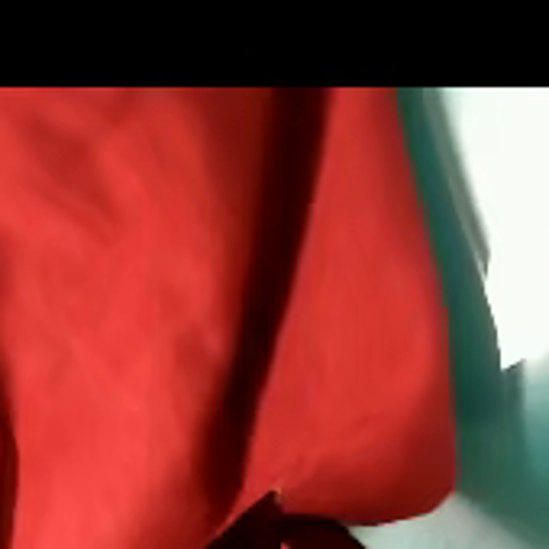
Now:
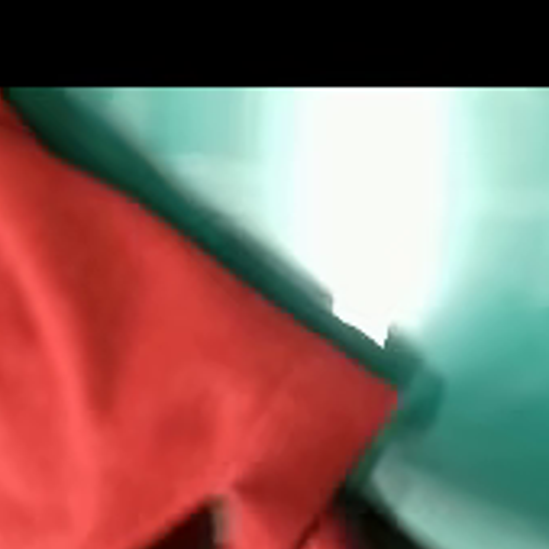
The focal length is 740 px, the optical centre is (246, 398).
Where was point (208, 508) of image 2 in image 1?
on the gripper
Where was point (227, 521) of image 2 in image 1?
moved
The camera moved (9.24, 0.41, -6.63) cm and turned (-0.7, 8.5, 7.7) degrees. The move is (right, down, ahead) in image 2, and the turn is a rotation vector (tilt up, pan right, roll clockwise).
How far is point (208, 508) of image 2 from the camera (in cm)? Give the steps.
Match in image 1: it moves with the camera, so can't triangulate
Depth by eye ≈ 15.5 cm
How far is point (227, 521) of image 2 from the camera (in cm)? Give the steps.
Match in image 1: it moved, so can't triangulate
Depth by eye ≈ 15.8 cm
